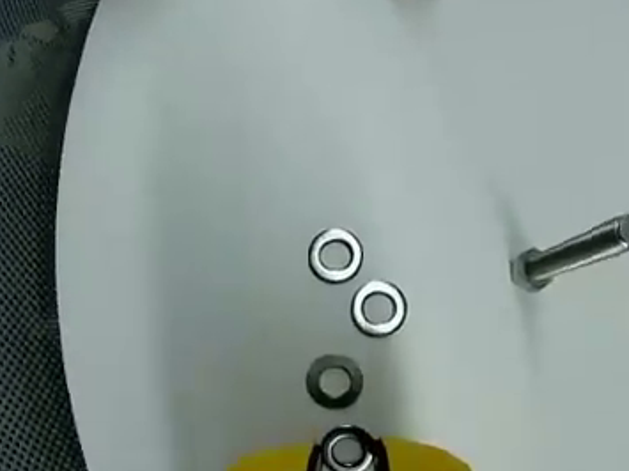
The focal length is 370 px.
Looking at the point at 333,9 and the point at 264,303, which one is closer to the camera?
the point at 264,303

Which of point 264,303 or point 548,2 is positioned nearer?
point 264,303

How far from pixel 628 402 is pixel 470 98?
0.156m

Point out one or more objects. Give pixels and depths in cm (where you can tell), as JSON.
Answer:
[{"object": "white table", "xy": [628, 68]}, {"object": "loose bolt", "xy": [574, 252], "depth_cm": 9.3}, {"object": "washer", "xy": [348, 452], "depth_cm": 11.4}]

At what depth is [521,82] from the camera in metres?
0.154

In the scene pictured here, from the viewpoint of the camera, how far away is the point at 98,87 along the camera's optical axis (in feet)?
0.550

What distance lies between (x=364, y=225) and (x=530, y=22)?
6.60 inches

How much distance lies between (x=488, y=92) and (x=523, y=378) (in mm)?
125

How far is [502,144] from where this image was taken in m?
0.144

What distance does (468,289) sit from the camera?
12.8 centimetres

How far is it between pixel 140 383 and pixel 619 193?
22.9cm

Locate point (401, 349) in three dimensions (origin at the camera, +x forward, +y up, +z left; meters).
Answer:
(0.124, -0.040, -0.030)

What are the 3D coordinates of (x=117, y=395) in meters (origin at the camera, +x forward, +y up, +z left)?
(0.124, -0.061, 0.080)

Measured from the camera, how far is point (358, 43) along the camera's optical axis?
16.2 centimetres

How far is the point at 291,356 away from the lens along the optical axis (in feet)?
0.411

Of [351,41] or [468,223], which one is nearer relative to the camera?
[468,223]

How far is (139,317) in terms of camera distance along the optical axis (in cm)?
13.2

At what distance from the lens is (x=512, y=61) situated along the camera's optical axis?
0.518 ft
